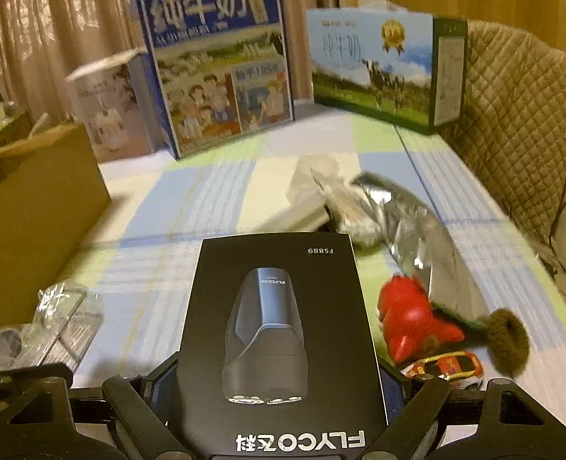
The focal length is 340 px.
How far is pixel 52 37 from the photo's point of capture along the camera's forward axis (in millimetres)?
1277

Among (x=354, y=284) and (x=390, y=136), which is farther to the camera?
(x=390, y=136)

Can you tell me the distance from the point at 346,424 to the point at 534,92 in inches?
33.23

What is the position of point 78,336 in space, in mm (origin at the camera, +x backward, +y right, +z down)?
(-175, -121, 60)

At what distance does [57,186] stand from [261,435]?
0.38m

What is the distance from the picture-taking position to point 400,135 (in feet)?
1.76

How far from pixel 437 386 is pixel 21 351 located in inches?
8.02

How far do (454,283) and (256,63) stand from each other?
46.0cm

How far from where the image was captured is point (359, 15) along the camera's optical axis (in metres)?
0.50

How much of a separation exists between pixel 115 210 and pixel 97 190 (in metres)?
0.04

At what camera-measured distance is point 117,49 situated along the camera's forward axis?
1383mm

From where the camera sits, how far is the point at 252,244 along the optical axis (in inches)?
6.17

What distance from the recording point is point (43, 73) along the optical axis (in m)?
1.39

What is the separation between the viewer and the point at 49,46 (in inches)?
51.29

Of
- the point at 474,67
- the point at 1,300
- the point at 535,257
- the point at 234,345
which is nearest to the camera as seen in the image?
the point at 234,345

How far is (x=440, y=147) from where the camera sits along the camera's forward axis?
1.628 ft

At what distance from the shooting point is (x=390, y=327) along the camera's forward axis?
21.5cm

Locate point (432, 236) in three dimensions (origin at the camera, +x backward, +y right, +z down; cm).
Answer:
(-24.1, 10.9, 0.2)

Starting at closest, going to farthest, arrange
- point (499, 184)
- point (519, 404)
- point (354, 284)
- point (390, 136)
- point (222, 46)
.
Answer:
point (519, 404) < point (354, 284) < point (222, 46) < point (390, 136) < point (499, 184)

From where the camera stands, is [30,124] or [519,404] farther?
[30,124]

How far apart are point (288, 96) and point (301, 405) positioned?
56.6 centimetres

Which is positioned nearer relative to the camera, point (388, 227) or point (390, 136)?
point (388, 227)

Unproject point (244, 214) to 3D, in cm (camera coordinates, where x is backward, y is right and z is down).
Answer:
(-39.6, -4.3, -1.7)
